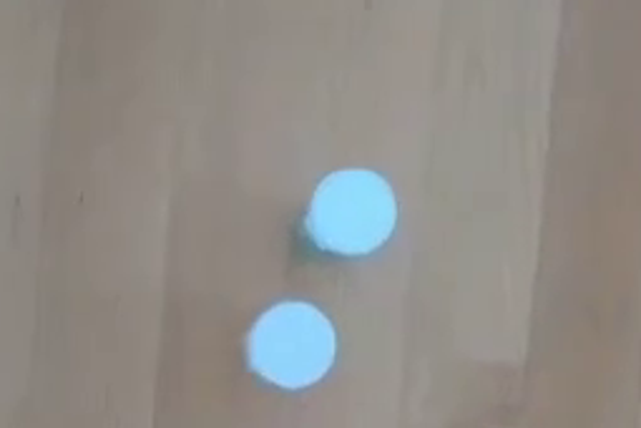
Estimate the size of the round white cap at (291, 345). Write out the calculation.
Actual span ≈ 2.7 cm
Endpoints: (291, 300), (291, 388)
Span in the image = 388 - 300 = 88 px
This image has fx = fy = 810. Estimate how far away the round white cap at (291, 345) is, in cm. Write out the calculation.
Depth = focal length × actual span / span in the image = 810 × 2.7 / 88 = 24.9 cm
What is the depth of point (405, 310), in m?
0.312
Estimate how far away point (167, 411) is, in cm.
31.0
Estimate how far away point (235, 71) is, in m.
0.308
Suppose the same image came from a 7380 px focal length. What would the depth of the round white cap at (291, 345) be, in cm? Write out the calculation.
Depth = focal length × actual span / span in the image = 7380 × 2.7 / 88 = 226.4 cm
